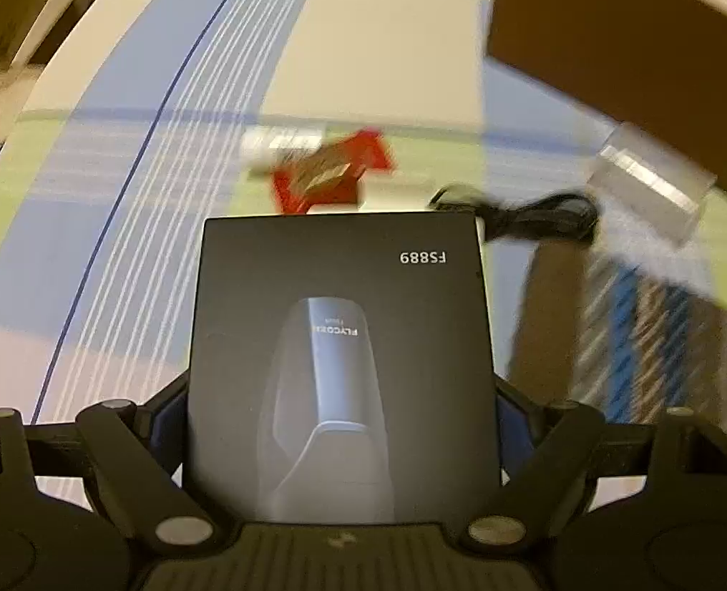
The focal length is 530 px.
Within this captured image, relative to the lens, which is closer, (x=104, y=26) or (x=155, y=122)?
(x=155, y=122)

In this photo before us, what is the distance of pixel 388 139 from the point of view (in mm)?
321

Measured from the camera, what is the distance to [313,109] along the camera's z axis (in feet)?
1.095

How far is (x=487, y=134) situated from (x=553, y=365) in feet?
0.556

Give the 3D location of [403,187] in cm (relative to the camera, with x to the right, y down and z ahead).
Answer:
(2.0, -5.4, 26.4)

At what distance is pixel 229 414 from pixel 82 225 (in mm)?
225

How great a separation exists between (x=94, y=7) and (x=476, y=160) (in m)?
0.382

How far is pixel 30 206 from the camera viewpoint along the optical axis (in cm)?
29.4

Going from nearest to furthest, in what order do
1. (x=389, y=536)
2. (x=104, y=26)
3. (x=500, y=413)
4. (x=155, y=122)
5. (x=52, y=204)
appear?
1. (x=389, y=536)
2. (x=500, y=413)
3. (x=52, y=204)
4. (x=155, y=122)
5. (x=104, y=26)

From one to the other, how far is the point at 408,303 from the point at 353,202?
145 mm

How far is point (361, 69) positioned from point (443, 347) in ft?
0.931

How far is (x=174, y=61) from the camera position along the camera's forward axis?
0.359 metres

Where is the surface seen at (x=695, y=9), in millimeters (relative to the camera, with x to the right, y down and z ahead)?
(192, -156, 228)

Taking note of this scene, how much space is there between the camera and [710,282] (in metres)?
0.273

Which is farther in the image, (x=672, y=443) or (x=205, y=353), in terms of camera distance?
(x=205, y=353)

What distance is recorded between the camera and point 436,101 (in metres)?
0.338

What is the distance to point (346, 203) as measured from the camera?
0.268 meters

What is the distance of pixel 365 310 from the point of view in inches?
5.14

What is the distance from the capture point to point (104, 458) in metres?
0.078

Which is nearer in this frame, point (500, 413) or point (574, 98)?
point (500, 413)

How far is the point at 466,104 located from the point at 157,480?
32.3 centimetres

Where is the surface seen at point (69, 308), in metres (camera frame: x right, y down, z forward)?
(-0.160, 0.009, 0.260)

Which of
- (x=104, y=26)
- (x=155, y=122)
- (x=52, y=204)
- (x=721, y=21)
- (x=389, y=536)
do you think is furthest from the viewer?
(x=104, y=26)
